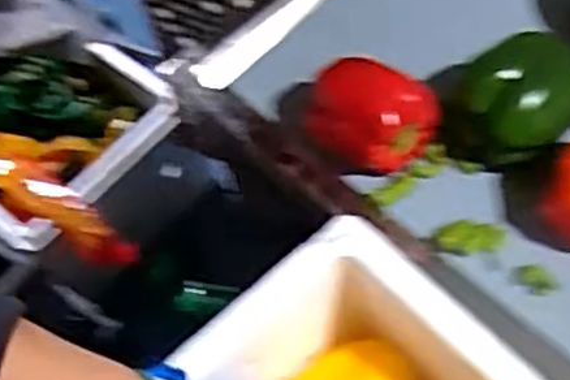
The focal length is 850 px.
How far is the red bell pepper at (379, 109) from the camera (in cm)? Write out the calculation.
Opposite edges: (302, 116), (440, 116)
Actual span ≈ 10.8 cm
Span in the image = 440 − 302 = 138 px
Distance from the camera = focal length × actual span ÷ span in the image = 850 × 10.8 ÷ 138 = 66.5 cm
